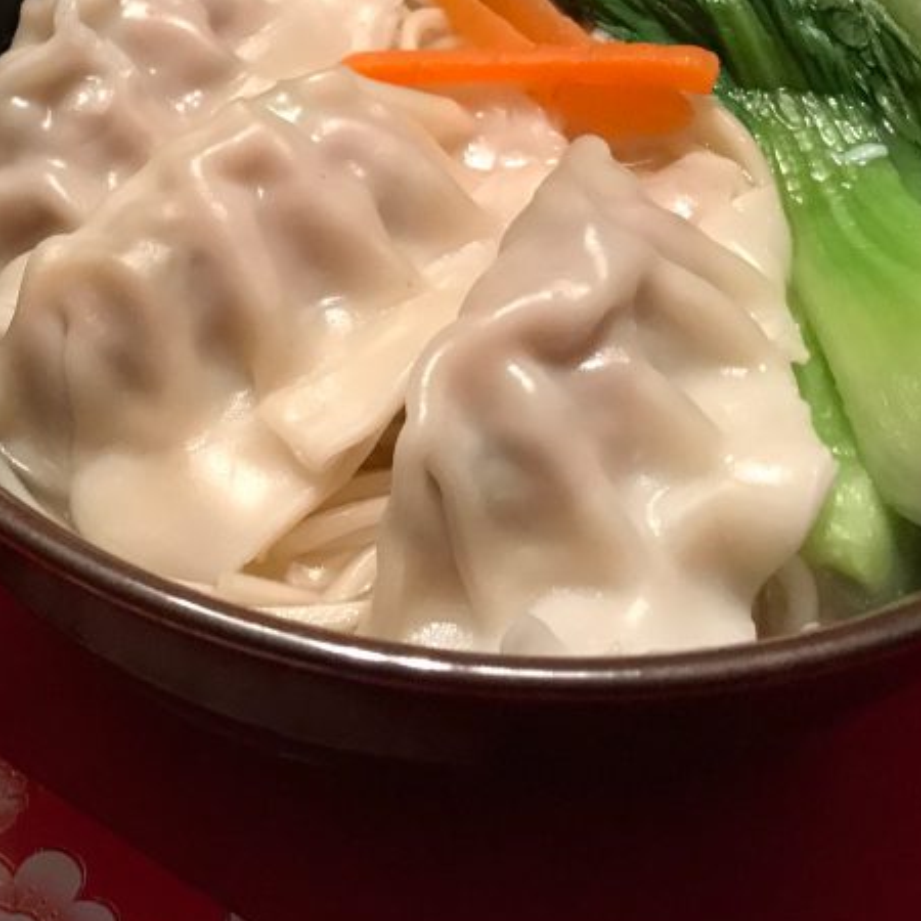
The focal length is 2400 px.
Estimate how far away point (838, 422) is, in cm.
29.9
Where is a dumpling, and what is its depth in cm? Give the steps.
Pixel: (230, 322)
Edge pixels: (37, 498), (465, 113)
Span in pixels = sqrt((465 - 37)^2 + (498 - 113)^2) = 576 px
True span: about 7.4 cm
Distance from the camera = focal length * true span / span in pixels = 2400 * 7.4 / 576 = 30.8 cm
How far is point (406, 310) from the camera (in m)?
0.313
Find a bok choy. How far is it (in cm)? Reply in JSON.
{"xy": [840, 136], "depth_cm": 33.0}
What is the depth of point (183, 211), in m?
0.311
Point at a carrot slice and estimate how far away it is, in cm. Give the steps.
Pixel: (551, 66)
Edge pixels: (348, 66), (719, 66)
Span in pixels = 719 - 348 = 371 px
True span: about 5.1 cm
Distance from the camera = focal length * true span / span in pixels = 2400 * 5.1 / 371 = 33.0 cm
